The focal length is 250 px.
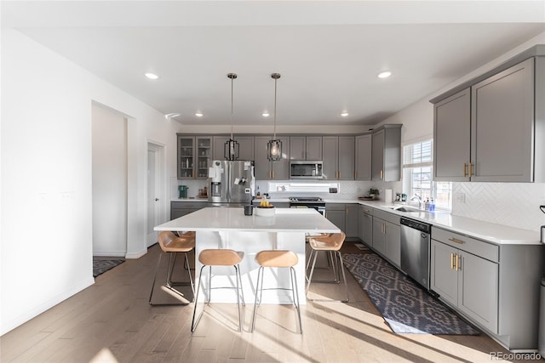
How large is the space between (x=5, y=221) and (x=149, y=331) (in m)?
1.57

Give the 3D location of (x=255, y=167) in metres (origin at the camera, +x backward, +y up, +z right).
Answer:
(-5.88, 0.34, -0.39)

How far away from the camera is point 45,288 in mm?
2557

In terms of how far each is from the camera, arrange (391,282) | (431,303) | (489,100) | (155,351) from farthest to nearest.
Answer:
(391,282)
(431,303)
(489,100)
(155,351)

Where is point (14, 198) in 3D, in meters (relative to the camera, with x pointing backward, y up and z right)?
(-2.24, -0.15, -2.30)

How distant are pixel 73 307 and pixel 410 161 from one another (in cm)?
521

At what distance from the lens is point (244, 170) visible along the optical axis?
17.5 ft

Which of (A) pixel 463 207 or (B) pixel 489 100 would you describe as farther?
(A) pixel 463 207

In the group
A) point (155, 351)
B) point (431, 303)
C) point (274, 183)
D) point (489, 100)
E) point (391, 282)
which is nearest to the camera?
point (155, 351)

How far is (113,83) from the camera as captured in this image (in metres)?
3.53

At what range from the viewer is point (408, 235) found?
330 cm

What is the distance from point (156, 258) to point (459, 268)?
4.20 m

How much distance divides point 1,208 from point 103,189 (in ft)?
7.51

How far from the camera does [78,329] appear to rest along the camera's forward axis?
226 centimetres

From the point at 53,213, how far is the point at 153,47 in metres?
2.02

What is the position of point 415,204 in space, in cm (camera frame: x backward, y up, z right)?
(-433, -40, 247)

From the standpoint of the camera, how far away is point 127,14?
5.91ft

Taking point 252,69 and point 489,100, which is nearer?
point 489,100

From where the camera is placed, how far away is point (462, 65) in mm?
2869

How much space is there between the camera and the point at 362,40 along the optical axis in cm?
238

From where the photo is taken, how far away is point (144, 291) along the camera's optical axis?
3.02 meters

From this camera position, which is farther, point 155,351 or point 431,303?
point 431,303

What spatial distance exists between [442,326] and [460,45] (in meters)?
2.69
